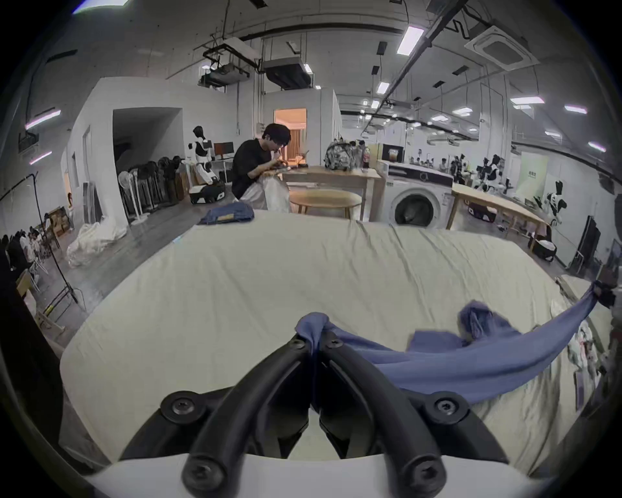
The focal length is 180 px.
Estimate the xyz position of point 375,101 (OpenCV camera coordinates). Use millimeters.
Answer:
(2750, -6318, 5930)

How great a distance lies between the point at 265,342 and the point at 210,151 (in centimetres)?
398.6

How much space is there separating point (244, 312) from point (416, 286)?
1.524 ft

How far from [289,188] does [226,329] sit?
1.549 meters

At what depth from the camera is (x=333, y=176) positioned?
55.30 inches

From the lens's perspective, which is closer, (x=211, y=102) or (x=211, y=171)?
(x=211, y=171)

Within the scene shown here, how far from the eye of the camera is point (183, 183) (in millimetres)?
3615

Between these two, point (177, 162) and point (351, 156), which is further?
point (177, 162)

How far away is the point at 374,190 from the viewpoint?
1485 mm

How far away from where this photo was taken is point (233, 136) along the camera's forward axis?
4.872 m

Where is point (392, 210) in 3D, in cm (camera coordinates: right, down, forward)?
(65.3, -31.1, 138.0)

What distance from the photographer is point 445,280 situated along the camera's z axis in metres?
0.489

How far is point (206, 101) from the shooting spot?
344.7cm

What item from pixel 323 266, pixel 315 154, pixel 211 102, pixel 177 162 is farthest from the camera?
pixel 315 154

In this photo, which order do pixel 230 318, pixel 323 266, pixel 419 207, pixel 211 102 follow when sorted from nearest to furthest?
pixel 230 318, pixel 323 266, pixel 419 207, pixel 211 102

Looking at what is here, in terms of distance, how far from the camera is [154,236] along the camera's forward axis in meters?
2.085

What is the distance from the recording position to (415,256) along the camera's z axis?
0.613 meters

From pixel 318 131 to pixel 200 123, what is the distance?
11.884 feet

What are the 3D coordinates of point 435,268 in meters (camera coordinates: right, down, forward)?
(0.427, 0.065, 0.543)

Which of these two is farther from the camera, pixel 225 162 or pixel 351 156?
pixel 225 162

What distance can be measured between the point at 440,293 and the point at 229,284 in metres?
0.590

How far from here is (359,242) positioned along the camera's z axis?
2.285ft

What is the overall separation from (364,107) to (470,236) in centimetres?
822.2
